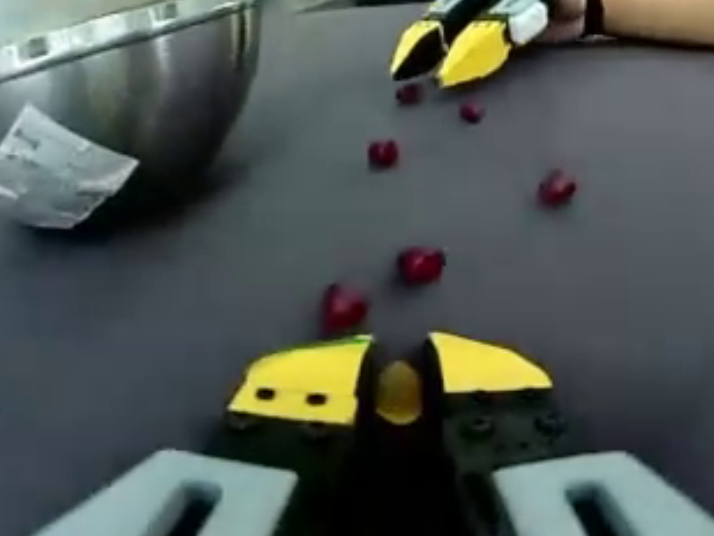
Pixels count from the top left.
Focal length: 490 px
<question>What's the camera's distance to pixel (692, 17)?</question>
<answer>The depth is 306 millimeters.</answer>
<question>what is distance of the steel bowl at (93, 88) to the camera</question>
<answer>About 136 millimeters from the camera.</answer>
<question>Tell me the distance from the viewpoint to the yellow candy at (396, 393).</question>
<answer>Roughly 122 millimeters.</answer>
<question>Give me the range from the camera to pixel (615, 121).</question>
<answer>The depth is 239 millimeters.</answer>
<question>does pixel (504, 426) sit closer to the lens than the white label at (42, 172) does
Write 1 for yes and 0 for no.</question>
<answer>1</answer>
